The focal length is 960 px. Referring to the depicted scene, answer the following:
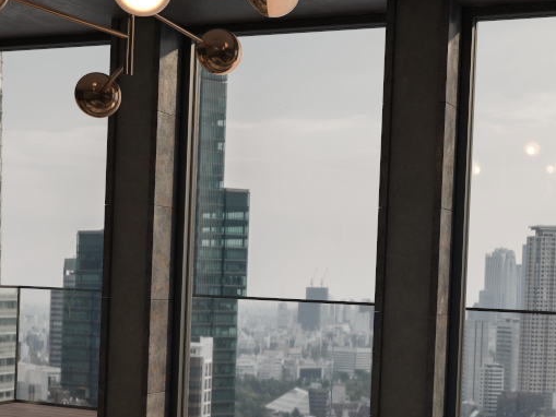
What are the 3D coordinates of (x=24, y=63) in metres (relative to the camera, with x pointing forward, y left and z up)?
(7.24, 1.78, 1.01)

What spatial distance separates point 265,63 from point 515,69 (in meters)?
1.63

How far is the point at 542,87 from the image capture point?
215 inches

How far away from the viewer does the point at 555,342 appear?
530 centimetres

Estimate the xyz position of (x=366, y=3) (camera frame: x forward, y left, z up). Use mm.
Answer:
(5795, -527, 1199)

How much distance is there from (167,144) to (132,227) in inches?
22.9

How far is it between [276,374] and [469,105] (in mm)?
2060

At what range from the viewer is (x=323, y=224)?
6.04 metres

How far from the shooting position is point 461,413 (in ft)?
18.1

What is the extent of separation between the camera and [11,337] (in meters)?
7.10

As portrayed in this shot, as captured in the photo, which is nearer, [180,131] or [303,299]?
[303,299]

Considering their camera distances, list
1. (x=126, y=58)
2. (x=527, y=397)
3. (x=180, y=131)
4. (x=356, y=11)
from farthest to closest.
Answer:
(x=180, y=131), (x=356, y=11), (x=527, y=397), (x=126, y=58)

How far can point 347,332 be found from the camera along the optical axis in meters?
5.90

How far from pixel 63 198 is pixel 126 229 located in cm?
81

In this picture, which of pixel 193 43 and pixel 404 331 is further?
pixel 193 43

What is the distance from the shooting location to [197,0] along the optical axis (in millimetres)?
5982

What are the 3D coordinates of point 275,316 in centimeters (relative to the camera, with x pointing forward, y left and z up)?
(614, 1, -68)

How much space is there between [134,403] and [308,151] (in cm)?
196

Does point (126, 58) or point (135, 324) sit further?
point (135, 324)

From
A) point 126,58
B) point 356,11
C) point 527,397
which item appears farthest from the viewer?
point 356,11

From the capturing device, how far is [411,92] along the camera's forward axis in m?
5.56

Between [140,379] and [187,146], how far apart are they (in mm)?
1547

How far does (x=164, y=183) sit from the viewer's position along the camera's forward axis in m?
6.37
